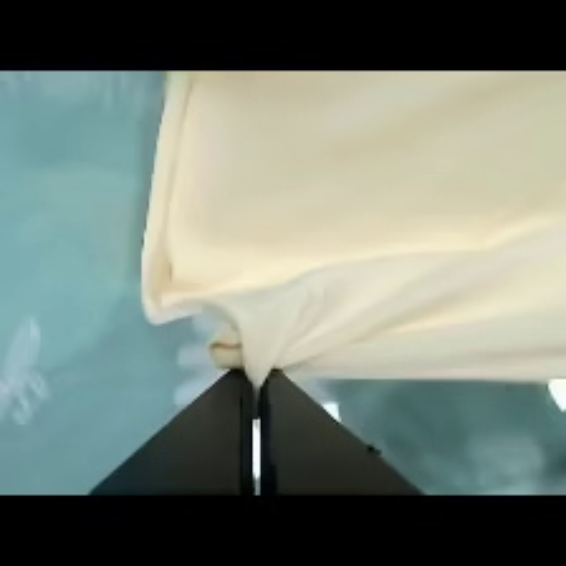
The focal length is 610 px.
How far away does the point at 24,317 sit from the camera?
0.847 ft

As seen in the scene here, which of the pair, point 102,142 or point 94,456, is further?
point 94,456

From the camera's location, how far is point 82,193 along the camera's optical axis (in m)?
0.25

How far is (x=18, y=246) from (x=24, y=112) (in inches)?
2.09

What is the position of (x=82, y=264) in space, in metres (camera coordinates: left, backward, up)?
(0.078, -0.261, 0.012)

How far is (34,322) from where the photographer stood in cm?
26.1

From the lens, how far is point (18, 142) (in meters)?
0.23

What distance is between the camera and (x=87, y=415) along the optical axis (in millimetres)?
286

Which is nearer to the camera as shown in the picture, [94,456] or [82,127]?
[82,127]

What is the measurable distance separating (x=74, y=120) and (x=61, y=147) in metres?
0.01

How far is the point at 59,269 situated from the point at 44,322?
0.03m

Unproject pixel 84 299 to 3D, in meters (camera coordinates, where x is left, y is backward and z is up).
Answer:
(0.079, -0.267, -0.003)

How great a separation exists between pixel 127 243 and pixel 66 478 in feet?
0.39

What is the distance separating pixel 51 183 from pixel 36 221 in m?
0.02

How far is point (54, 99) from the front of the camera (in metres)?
0.23

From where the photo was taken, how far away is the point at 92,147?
0.24 metres

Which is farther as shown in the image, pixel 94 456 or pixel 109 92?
pixel 94 456

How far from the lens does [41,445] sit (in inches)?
11.10

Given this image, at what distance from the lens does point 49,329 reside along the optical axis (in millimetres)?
265

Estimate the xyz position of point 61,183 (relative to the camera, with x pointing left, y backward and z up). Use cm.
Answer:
(8.1, -24.5, 4.4)

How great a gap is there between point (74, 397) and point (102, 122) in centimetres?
12.5
